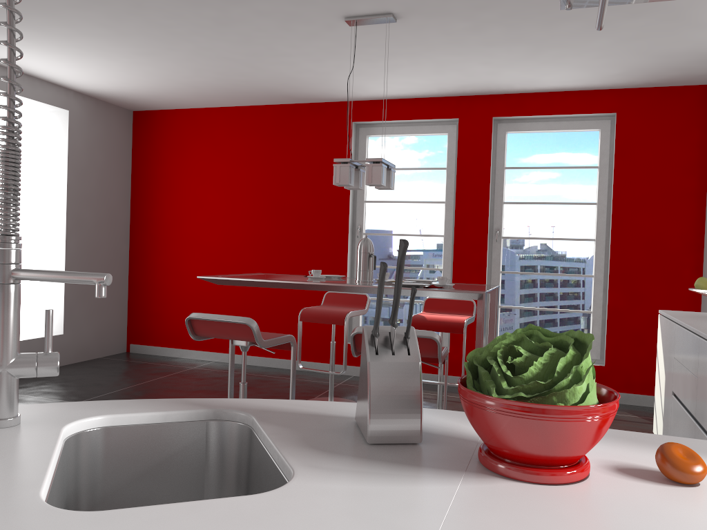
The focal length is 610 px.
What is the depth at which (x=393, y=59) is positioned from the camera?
4.50m

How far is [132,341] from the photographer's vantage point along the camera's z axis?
21.7ft

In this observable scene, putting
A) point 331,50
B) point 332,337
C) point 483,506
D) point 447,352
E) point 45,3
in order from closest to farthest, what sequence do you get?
point 483,506 < point 447,352 < point 45,3 < point 331,50 < point 332,337

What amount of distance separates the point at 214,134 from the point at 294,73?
163 centimetres

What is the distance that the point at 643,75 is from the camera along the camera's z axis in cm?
467

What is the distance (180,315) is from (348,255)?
1.96m

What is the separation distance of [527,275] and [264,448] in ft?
15.5

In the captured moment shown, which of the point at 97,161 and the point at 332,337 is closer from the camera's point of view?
the point at 332,337

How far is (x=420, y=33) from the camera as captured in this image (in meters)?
3.94

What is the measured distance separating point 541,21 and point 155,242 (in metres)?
4.47

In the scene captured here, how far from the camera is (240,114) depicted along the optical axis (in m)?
6.16

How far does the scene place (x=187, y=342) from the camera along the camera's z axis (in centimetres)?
639

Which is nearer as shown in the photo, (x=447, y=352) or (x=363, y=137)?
(x=447, y=352)

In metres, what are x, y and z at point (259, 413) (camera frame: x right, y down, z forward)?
(-0.17, 0.27, 1.14)

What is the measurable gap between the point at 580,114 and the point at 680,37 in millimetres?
1311

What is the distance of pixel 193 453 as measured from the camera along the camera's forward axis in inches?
44.8

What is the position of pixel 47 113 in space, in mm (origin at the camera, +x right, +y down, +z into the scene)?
(-2897, -1437, 5805)

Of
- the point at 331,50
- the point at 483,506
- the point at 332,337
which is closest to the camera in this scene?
the point at 483,506

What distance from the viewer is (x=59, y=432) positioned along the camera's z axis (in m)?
0.98

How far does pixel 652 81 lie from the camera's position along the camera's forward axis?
480 centimetres

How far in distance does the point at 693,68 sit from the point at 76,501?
4.87 meters

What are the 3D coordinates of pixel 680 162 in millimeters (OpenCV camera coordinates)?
(2621, -822, 4909)
